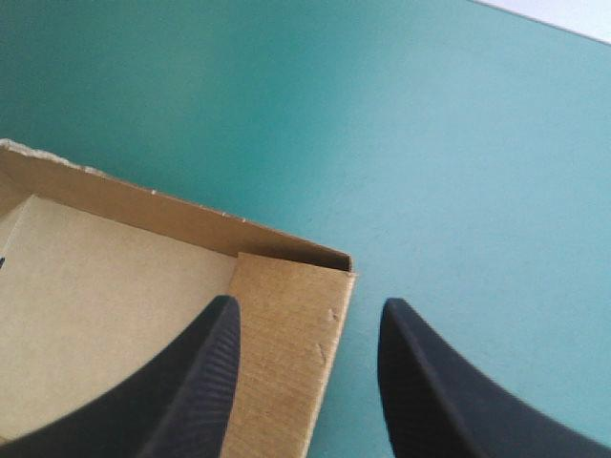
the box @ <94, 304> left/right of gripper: Left
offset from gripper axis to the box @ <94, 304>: Left by 16 centimeters, down by 12 centimeters
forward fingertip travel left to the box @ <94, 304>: 21 centimeters
